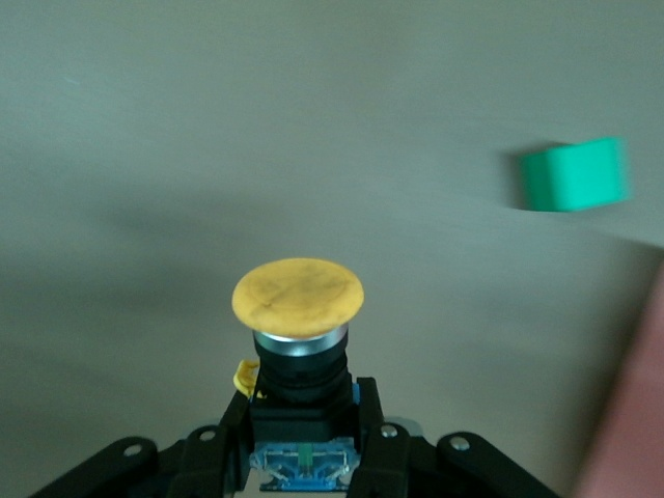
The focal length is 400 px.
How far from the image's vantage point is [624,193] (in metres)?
0.302

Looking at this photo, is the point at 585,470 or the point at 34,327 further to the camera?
the point at 585,470

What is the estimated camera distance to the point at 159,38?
0.319m

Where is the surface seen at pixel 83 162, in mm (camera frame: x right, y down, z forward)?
(-207, -73, 329)

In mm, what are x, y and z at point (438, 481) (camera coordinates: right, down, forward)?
(27, 60, 103)

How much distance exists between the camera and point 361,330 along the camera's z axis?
36.0 cm

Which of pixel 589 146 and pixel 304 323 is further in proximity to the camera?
pixel 589 146

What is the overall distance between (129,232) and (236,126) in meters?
0.128

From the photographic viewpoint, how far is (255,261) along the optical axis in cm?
34.8

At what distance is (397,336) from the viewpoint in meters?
0.362

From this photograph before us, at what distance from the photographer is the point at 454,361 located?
36.8cm

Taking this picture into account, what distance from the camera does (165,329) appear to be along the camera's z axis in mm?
352

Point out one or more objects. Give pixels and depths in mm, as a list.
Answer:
- button [298,311]: 113 mm

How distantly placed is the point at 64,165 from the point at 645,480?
1.776 feet

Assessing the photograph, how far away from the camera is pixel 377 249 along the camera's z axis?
13.82 inches

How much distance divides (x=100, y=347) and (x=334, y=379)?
30.9 centimetres

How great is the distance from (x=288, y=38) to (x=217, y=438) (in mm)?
309
